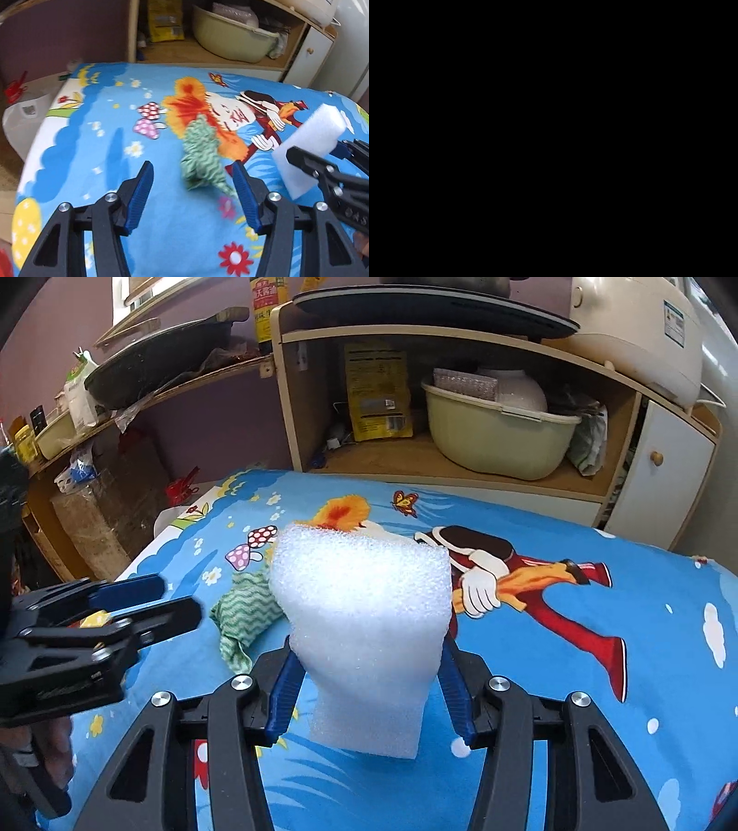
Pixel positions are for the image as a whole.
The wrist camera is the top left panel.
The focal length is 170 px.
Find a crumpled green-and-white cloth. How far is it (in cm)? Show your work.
Position in the image: (202, 159)
Opposite edges: (180, 167), (220, 155)
Size in pixels = √((220 - 180)² + (167 - 155)²) = 42 px
Real size ≈ 4.0 cm
Depth = focal length · real size / size in pixels = 170 · 4.0 / 42 = 16.2 cm
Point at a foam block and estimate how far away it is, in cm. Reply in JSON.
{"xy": [309, 145], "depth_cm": 12.5}
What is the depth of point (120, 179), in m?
0.15
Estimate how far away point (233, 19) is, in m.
0.35
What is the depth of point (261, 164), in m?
0.21
